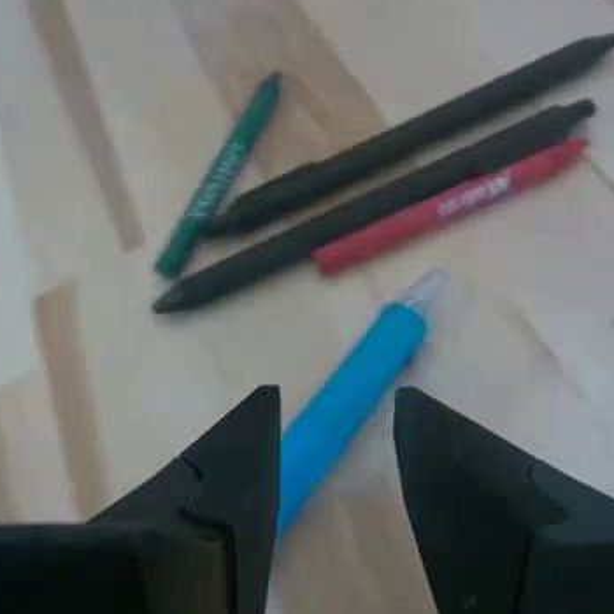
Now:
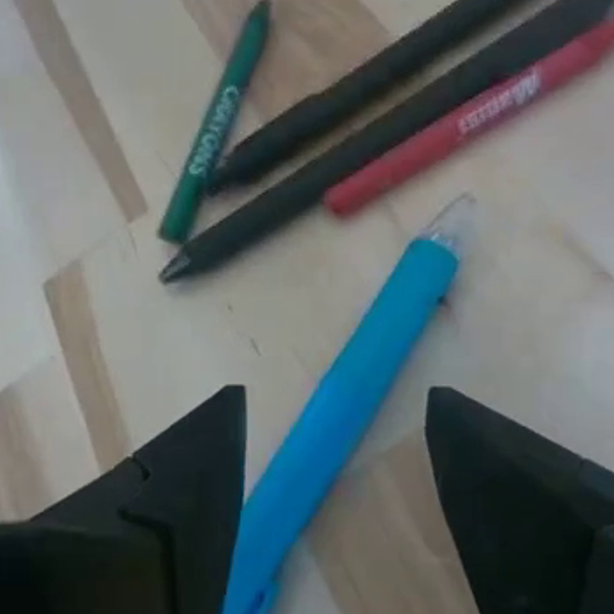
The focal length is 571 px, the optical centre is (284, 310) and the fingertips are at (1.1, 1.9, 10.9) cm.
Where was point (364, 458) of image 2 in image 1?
[325, 493]
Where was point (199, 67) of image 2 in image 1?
[209, 121]
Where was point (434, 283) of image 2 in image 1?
[404, 344]
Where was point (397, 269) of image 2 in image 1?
[373, 327]
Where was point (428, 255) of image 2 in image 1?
[402, 318]
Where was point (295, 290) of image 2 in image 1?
[277, 334]
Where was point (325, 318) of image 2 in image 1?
[302, 363]
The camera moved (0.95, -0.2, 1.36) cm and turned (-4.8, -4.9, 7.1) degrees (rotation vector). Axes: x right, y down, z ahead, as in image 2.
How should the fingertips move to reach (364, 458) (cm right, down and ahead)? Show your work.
Match in image 1: (325, 493)
Lens distortion: small
With the camera's turn undone = (325, 493) rotated by (4.8, 4.9, -7.1) degrees = (392, 434)
Shift in x = 392 - 364 = 28 px
Pixels from centre = 392 - 284 = 108 px
Depth = (focal length * move right - pixels from centre * move ahead) / shift = (571 * 0.95 - 108 * 1.36) / 28 = (542.45 - 146.88) / 28 = 395.57 / 28 = 14.1 cm
Right of the camera = (x - centre x) * depth / focal length = (364 - 284) * 14.1 / 571 = 2.0 cm
Down from the camera = (y - centre y) * depth / focal length = (458 - 310) * 14.1 / 571 = 3.7 cm
From the fingertips = (right, down, depth) - fingertips = (2.0, 3.7, 14.1) - (1.1, 1.9, 10.9) = (0.9, 1.8, 3.2) cm
Between the fingers? no
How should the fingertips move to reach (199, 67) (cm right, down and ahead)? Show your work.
Match in image 1: (209, 121)
Lens distortion: small
With the camera's turn undone = (209, 121) rotated by (4.8, 4.9, -7.1) degrees = (230, 77)
Shift in x = 230 - 199 = 31 px
Pixels from centre = 230 - 284 = -54 px
Depth = (focal length * move right - pixels from centre * move ahead) / shift = (571 * 0.95 - (-54) * 1.36) / 31 = (542.45 - (-73.44)) / 31 = 615.89 / 31 = 19.9 cm
Right of the camera = (x - centre x) * depth / focal length = (199 - 284) * 19.9 / 571 = -3.0 cm
Down from the camera = (y - centre y) * depth / focal length = (67 - 310) * 19.9 / 571 = -8.5 cm
From the fingertips = (right, down, depth) - fingertips = (-3.0, -8.5, 19.9) - (1.1, 1.9, 10.9) = (-4.1, -10.4, 9.0) cm
Between the fingers? no
